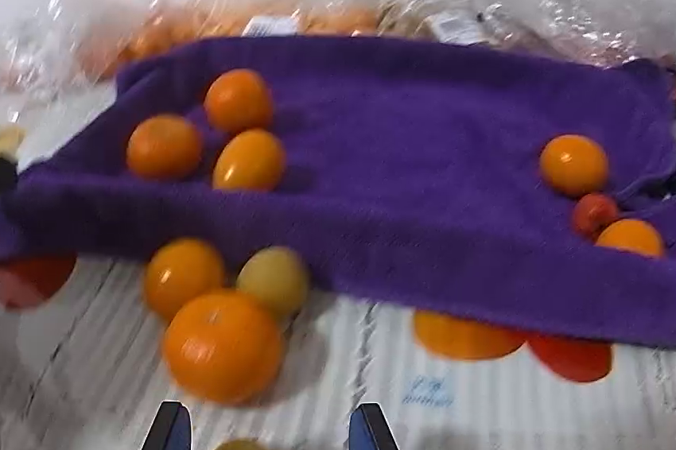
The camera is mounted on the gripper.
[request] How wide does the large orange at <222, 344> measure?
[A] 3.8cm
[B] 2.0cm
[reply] A
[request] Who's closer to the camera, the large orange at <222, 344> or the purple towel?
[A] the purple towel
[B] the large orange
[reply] B
